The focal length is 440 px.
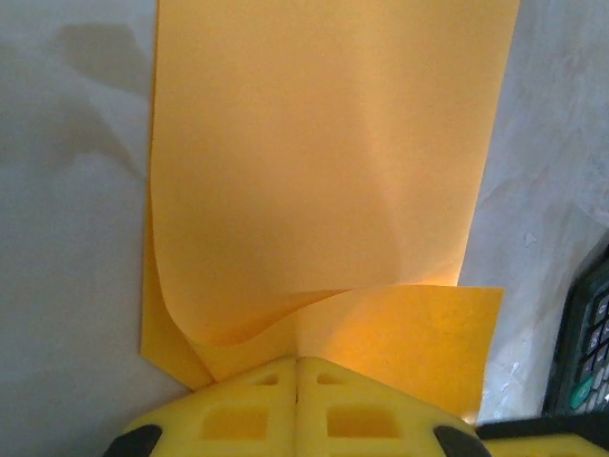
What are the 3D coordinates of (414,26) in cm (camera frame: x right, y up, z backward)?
(2.3, 4.3, -9.3)

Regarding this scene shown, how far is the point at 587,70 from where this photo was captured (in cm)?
18.0

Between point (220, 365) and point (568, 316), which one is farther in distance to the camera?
point (568, 316)

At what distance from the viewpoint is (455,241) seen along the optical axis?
13.4cm

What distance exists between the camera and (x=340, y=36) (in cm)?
7.9

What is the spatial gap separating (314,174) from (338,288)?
0.092 ft

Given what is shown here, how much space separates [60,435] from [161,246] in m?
0.030

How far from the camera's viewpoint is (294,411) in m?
0.068

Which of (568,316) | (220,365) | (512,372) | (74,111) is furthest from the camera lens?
(568,316)

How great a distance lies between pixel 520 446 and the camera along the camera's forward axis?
0.118 meters

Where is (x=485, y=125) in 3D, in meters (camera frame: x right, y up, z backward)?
(0.053, 0.030, -0.129)

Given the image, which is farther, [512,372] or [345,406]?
[512,372]

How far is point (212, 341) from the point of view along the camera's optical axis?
0.077 meters

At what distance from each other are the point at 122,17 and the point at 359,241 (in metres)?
0.065

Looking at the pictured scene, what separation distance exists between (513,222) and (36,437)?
0.159 metres

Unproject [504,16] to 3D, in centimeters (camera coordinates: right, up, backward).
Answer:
(5.5, 5.8, -12.0)

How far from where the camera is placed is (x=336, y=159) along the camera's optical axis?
0.286 feet

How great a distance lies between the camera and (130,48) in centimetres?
5.5

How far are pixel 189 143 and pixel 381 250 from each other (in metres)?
0.058

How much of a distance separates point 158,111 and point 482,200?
112 mm

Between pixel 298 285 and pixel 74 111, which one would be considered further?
pixel 298 285

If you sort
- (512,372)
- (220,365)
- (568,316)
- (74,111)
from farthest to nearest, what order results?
1. (568,316)
2. (512,372)
3. (220,365)
4. (74,111)

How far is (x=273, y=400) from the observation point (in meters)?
0.072
